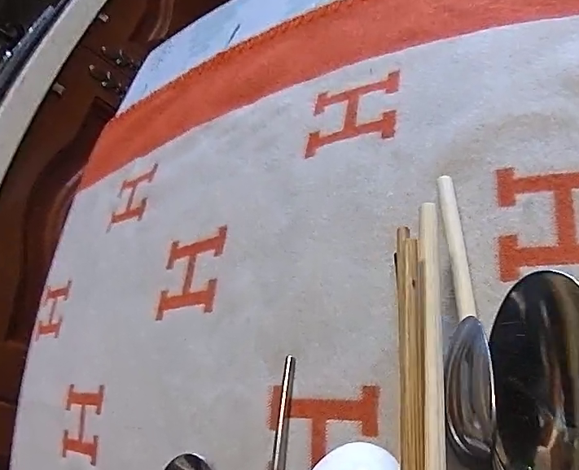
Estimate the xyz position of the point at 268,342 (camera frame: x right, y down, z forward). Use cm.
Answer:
(-0.9, 4.1, 19.2)

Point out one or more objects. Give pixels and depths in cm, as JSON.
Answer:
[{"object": "large metal spoon", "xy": [559, 382], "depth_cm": 9.9}]

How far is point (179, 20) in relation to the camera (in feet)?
2.339

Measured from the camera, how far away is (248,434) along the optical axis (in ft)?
0.585

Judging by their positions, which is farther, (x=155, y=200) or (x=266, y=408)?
(x=155, y=200)

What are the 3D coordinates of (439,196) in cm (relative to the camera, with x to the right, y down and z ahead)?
(5.2, -1.5, 17.3)

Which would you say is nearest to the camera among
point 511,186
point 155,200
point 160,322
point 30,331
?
point 511,186

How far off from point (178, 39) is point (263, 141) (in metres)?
0.276

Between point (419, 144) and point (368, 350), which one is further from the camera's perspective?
point (419, 144)

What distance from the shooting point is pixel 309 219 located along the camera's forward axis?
0.210 meters

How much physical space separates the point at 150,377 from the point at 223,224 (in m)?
0.082

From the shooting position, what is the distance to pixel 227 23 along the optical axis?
15.92 inches

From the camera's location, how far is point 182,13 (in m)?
0.718

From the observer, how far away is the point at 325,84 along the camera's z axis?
0.836 feet

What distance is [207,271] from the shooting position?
239 millimetres

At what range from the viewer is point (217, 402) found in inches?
7.73

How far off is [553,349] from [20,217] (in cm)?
51.2

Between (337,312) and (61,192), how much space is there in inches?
17.86
